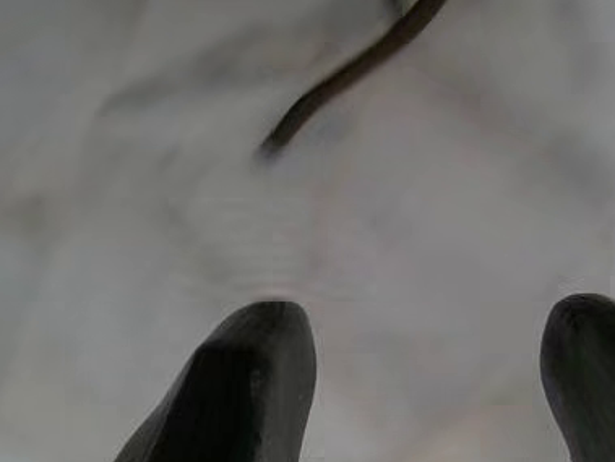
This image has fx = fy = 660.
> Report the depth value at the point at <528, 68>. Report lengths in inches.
30.7 in
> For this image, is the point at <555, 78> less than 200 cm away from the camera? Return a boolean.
True
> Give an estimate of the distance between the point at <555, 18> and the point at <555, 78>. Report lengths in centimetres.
7.8 cm
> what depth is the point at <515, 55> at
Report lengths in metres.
0.786 m
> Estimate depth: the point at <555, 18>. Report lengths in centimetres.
78.6 cm
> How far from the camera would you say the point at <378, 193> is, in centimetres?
78.0 cm
